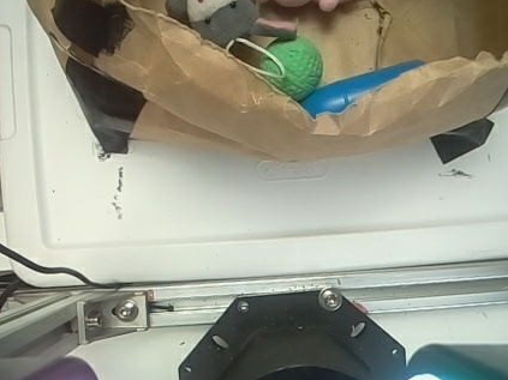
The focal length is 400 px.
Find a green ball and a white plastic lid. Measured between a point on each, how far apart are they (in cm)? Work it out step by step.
Green ball: pixel (294, 65), depth ≈ 24.2 cm
White plastic lid: pixel (294, 209), depth ≈ 29.1 cm
Offset across the image ≈ 8.5 cm
Depth offset = 29.1 - 24.2 = 4.9 cm
Distance = √(offset across the image² + depth offset²) = √(8.5² + 4.9²) = 9.8 cm
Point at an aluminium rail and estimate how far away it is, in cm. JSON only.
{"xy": [198, 301], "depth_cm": 30.5}
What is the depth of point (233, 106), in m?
0.158
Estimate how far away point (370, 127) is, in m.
0.160
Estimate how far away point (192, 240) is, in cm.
30.0
